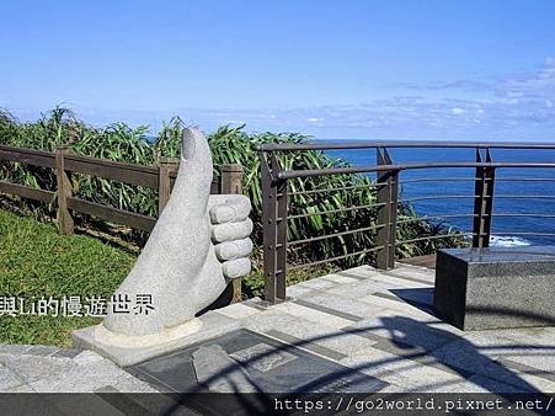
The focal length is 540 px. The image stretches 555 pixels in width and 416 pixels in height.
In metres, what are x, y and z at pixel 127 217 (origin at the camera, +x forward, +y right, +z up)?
(5.23, -1.46, -0.09)

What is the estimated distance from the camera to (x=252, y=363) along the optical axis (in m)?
2.85

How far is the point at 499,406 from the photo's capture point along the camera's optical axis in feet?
7.99

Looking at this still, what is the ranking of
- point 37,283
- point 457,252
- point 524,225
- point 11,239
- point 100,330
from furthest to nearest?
point 524,225 → point 11,239 → point 37,283 → point 457,252 → point 100,330

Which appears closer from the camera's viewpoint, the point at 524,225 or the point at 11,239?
the point at 11,239

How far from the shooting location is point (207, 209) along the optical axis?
10.8 ft

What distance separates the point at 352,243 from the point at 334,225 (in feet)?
0.93

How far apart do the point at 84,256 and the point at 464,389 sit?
153 inches

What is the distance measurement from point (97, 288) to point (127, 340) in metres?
1.62

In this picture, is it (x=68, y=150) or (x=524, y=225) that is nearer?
(x=68, y=150)

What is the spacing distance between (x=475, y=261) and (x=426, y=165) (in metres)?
1.54

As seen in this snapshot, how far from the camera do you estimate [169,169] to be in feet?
15.3

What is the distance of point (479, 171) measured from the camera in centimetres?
496

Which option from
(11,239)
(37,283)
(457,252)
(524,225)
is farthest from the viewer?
(524,225)

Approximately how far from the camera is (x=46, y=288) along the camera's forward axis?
14.1 ft

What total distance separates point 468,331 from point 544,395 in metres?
0.85

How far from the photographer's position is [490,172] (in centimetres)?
485

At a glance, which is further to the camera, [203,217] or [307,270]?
[307,270]

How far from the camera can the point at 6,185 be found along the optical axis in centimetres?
671

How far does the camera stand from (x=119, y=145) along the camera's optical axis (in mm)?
6829

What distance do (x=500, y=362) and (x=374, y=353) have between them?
641 mm

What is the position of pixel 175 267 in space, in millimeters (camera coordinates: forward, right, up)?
(3071, -582, -340)

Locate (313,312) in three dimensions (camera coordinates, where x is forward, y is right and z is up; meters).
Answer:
(3.75, 0.24, -0.71)
